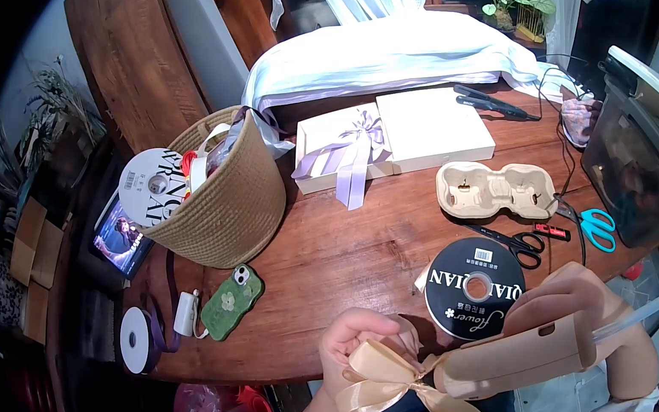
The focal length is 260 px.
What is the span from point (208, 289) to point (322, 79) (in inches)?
19.11

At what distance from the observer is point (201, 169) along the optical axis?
1.287 feet

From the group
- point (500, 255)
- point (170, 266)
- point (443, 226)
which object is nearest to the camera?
point (500, 255)

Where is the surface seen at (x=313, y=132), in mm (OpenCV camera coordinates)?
(-40, -171, 599)

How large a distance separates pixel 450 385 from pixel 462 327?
221 millimetres

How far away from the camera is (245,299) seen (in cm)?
43.1

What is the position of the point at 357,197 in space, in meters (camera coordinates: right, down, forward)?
(0.049, -0.016, 0.467)

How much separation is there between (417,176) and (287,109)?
333mm

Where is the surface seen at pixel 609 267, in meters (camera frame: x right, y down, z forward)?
(0.493, 0.095, 0.252)

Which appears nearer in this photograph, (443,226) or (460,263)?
(460,263)

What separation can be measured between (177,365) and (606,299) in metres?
0.677

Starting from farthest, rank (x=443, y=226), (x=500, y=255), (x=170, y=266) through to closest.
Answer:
(x=170, y=266), (x=443, y=226), (x=500, y=255)

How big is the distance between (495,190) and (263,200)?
0.386 metres

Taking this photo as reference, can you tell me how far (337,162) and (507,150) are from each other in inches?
13.99

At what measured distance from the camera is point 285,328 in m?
0.395

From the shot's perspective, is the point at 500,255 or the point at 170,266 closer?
the point at 500,255

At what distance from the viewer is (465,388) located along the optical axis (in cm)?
10.4

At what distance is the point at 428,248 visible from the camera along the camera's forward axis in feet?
1.276

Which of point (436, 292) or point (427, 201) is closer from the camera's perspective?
point (436, 292)

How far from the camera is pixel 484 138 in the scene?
16.64 inches

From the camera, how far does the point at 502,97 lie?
0.532 metres

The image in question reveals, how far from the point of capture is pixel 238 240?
42.9 cm

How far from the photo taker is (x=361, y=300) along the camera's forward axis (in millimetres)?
383
